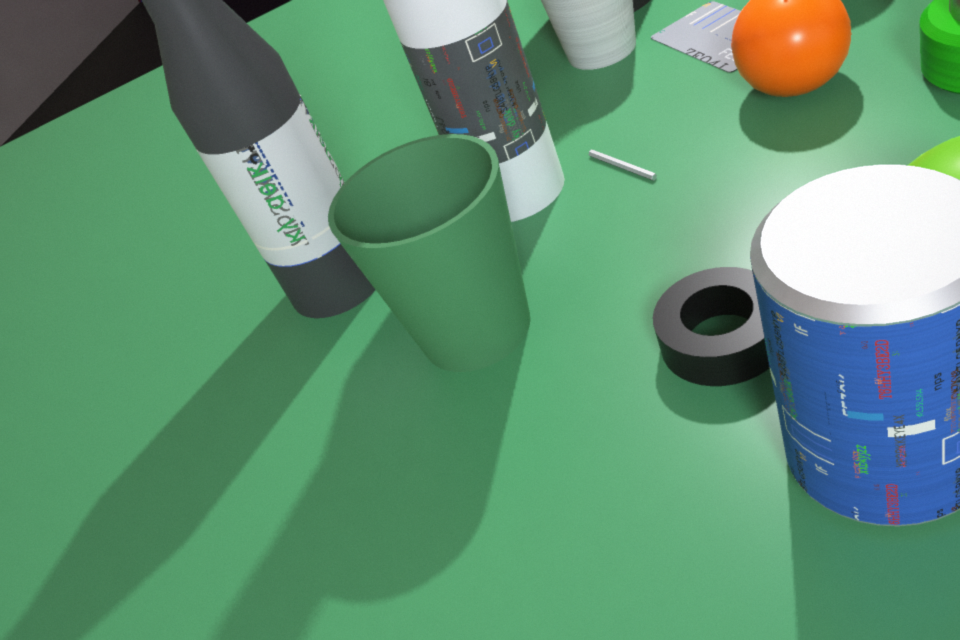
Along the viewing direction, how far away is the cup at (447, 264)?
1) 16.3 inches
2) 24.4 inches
1
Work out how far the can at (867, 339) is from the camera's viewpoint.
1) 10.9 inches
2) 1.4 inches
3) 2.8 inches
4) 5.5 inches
1
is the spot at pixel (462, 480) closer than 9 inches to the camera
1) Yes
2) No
2
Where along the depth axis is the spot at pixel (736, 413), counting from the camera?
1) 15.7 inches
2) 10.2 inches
1
